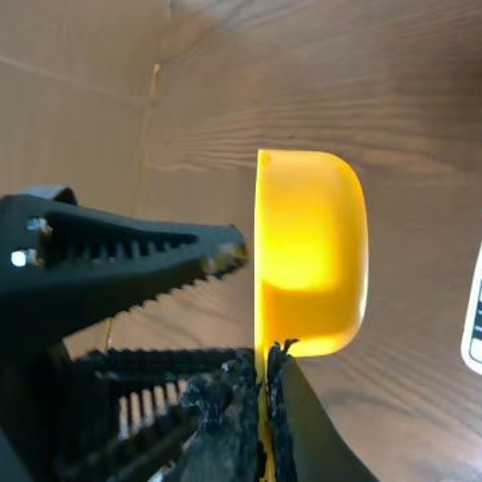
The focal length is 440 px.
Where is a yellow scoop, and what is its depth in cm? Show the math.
Position in the image: (309, 198)
Endpoints: (311, 151), (311, 355)
Size in pixels = 355 - 151 = 204 px
Physical size: about 5.2 cm
Depth = focal length * physical size / size in pixels = 440 * 5.2 / 204 = 11.2 cm
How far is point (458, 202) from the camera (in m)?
0.311
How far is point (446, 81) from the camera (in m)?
0.331
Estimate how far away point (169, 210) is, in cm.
72.6
